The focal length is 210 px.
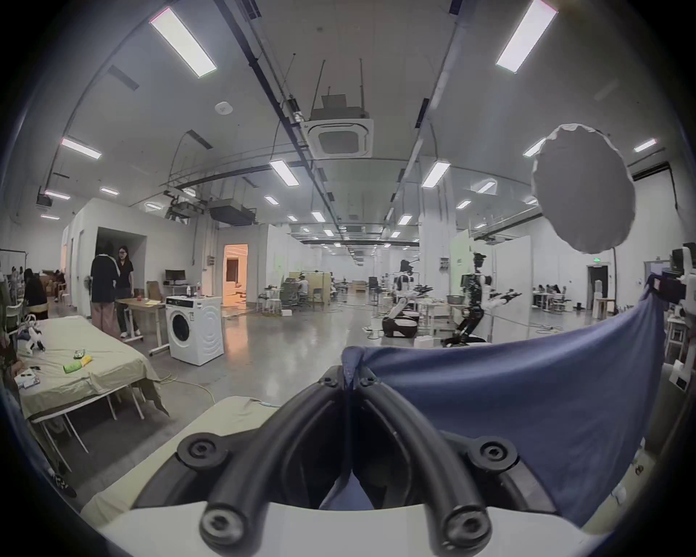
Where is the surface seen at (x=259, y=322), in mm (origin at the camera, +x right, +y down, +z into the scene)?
(-2271, 1112, 4923)

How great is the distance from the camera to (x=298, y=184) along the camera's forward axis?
15.244ft

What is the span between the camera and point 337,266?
7.909m

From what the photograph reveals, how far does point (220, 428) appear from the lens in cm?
64.5

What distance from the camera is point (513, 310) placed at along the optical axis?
2.424m

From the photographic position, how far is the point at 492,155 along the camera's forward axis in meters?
4.809

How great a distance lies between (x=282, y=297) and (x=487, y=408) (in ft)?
23.412

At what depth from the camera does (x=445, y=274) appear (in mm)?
5745

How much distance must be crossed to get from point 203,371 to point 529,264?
172.86 inches

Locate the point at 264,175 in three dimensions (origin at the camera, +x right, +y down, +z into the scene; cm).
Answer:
(-309.5, -385.6, 665.3)

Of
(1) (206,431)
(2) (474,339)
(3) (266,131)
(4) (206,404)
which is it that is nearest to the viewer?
(1) (206,431)

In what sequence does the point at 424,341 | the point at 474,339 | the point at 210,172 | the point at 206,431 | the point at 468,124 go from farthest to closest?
1. the point at 210,172
2. the point at 468,124
3. the point at 424,341
4. the point at 474,339
5. the point at 206,431

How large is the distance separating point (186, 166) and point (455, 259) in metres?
9.175

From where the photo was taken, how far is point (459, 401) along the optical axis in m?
0.136

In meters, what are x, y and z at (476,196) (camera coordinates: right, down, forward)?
(5.212, -3.370, 6.889)

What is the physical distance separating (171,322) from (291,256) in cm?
622.4

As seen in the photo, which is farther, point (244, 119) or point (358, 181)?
point (358, 181)

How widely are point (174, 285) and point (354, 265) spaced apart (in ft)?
21.911

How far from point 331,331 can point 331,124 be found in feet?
13.104

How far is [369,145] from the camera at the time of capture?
2.884 m

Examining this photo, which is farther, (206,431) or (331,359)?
(331,359)

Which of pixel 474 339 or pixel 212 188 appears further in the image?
pixel 212 188

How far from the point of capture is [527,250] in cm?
210.7
